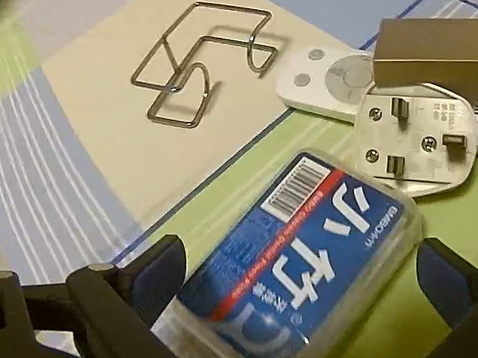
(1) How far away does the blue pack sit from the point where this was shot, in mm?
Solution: 152 millimetres
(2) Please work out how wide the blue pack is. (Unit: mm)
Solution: 55 millimetres
